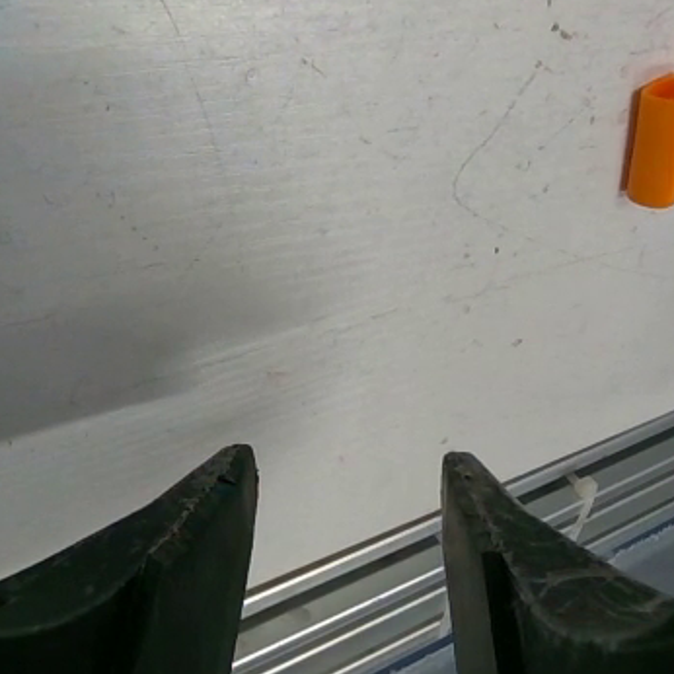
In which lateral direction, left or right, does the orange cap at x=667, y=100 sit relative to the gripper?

right

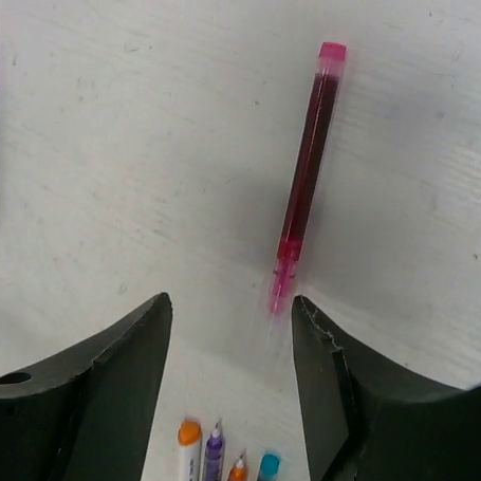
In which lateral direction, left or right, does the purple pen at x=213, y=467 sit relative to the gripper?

left

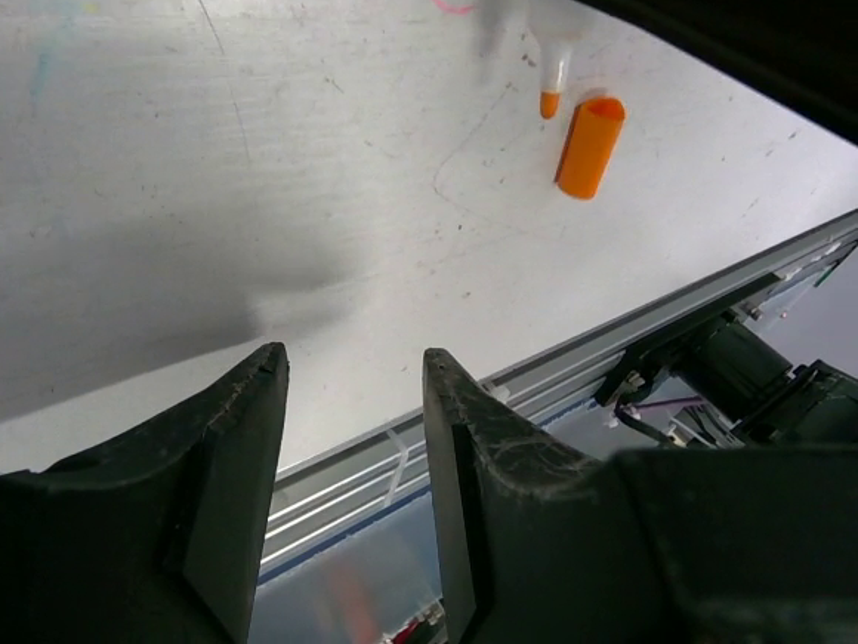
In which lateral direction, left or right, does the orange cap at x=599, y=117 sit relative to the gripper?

right

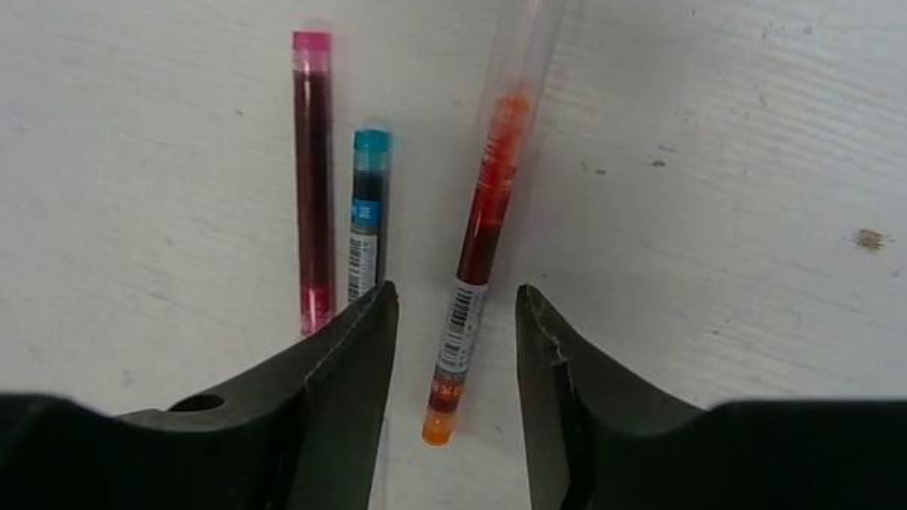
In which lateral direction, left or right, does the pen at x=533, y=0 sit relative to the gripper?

right

